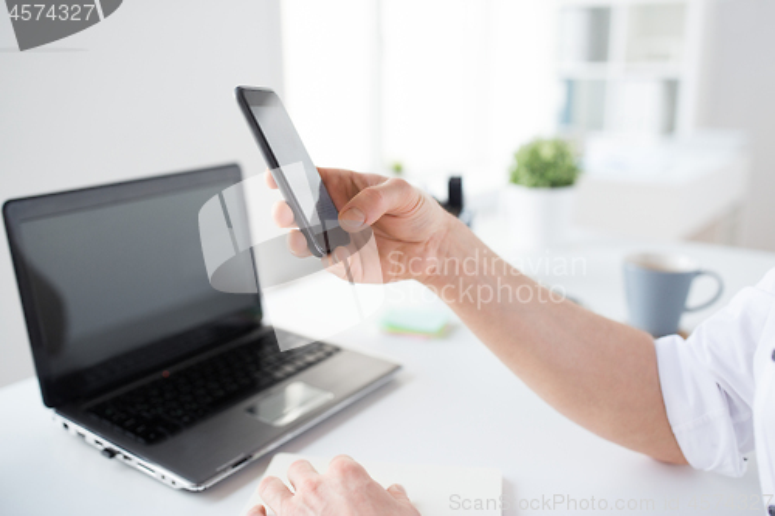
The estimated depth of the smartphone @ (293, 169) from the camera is 27 in.
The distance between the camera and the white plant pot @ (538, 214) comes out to 51 in.
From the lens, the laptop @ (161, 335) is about 35 in away.
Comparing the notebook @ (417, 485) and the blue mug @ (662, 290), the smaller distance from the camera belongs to the notebook.
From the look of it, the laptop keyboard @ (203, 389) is 33 in from the camera.
